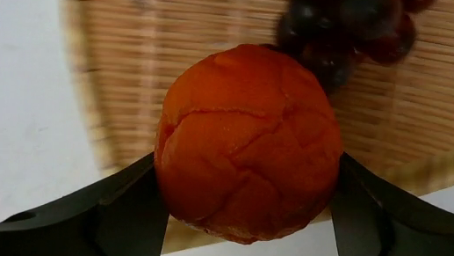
In the photo, the orange ball appears, relative to the wicker fruit bowl at pixel (442, 120), more to the left.
In terms of distance from the viewer, the orange ball is, compared with the wicker fruit bowl at pixel (442, 120), closer.
